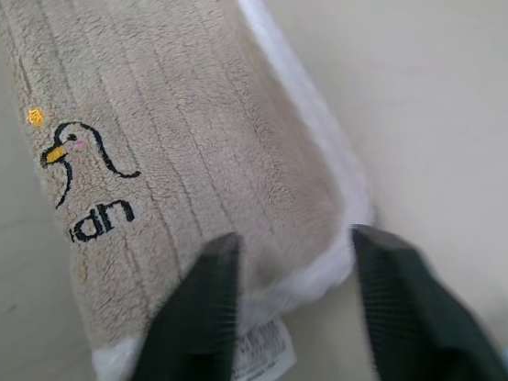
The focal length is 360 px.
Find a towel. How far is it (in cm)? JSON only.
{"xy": [177, 124], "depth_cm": 14.0}
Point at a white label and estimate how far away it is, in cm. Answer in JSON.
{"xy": [264, 351], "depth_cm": 11.6}
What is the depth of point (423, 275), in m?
0.07
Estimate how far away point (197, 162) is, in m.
0.14
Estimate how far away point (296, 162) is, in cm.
14.4
